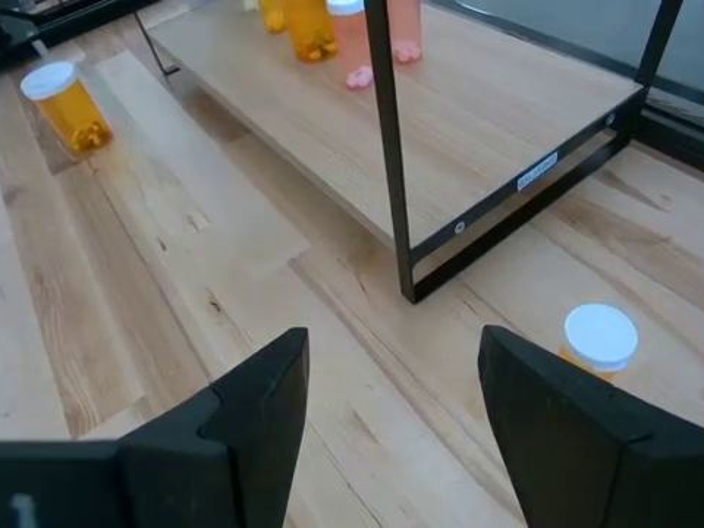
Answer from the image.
Operator: Measured from the camera's view, what's the offset of the slim pink bottle at (409,46) from the shelf board at (500,97) in left/right, up/down and forward/back? Round it.
Robot: 6 centimeters left, 5 centimeters up, 3 centimeters forward.
Operator: Which way, left or right, should the yellow medicine bottle at (50,85) be dragged across the image to reach the slim pink bottle at (409,46)?
Robot: Right.
